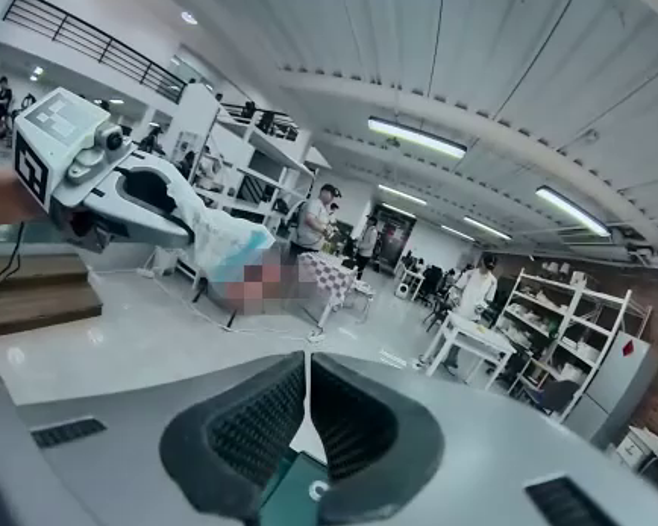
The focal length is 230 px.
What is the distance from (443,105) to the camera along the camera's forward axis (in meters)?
2.81

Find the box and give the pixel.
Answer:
(290, 502)

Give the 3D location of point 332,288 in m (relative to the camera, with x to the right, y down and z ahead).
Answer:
(0.065, 0.426, 3.772)

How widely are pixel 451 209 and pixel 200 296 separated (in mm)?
6929

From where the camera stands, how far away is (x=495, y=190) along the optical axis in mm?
4988

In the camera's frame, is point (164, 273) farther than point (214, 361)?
Yes

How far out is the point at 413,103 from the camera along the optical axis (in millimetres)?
2933

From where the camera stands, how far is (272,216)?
4281mm

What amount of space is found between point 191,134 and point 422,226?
32.441 ft

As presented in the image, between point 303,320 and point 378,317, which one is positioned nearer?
point 303,320

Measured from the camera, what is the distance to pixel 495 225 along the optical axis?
20.780 ft

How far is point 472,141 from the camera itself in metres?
3.44

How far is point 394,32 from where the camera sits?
6.045ft

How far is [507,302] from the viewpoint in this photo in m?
6.39

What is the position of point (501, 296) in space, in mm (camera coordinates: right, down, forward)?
(5901, 1247, 7006)

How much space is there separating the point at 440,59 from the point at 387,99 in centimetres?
112.7

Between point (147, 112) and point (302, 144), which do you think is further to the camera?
point (147, 112)

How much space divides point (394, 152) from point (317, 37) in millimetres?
3670
